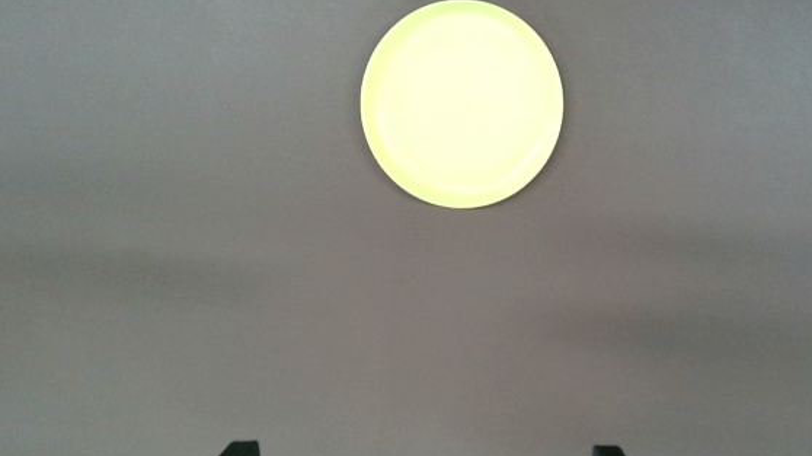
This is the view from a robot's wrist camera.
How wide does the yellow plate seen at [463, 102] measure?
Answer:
Something like 18.6 cm.
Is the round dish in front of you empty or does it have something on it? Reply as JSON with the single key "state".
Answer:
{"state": "empty"}
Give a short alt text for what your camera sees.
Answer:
Pale yellow plate on a grey surface
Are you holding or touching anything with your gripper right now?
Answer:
No, my gripper isn't holding or touching anything that I can see.
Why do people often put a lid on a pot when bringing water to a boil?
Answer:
A lid traps heat and steam, so the water boils faster.
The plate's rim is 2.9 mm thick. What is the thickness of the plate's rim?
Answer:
2.9 mm
